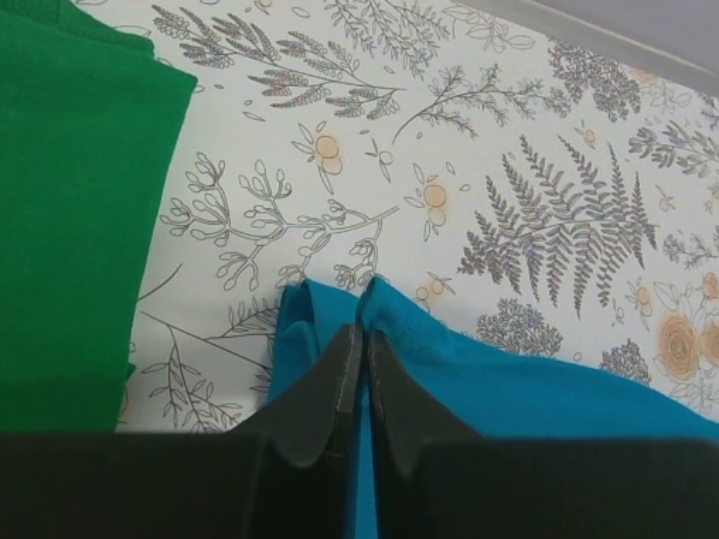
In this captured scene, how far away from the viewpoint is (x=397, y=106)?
0.260 meters

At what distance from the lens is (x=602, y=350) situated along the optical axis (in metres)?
0.302

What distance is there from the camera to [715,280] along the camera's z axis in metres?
0.363

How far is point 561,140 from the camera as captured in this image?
1.021 ft

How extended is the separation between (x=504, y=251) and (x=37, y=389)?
0.209 metres

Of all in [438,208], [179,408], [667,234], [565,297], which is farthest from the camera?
[667,234]

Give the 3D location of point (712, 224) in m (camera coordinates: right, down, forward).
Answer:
(0.241, -0.031, 0.372)

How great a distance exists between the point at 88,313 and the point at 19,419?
0.114 feet

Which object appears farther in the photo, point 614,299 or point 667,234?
point 667,234

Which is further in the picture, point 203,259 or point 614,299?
point 614,299

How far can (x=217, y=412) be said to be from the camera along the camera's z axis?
0.202 m

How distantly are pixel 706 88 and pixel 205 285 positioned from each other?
395 mm

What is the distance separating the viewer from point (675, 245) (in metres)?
0.348

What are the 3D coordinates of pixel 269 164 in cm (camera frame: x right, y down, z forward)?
(-3.6, -4.2, 22.6)

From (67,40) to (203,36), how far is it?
0.202 ft

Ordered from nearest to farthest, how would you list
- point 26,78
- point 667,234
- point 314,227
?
point 26,78
point 314,227
point 667,234

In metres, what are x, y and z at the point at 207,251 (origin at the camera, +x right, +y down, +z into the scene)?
(-0.057, -0.007, 0.209)

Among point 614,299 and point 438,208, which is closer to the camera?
point 438,208

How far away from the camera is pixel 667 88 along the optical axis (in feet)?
1.210

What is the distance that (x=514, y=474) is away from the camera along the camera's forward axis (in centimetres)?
3.1

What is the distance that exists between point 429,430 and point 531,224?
0.231 metres

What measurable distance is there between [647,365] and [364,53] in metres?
0.235

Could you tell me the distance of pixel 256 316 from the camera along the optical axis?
214mm
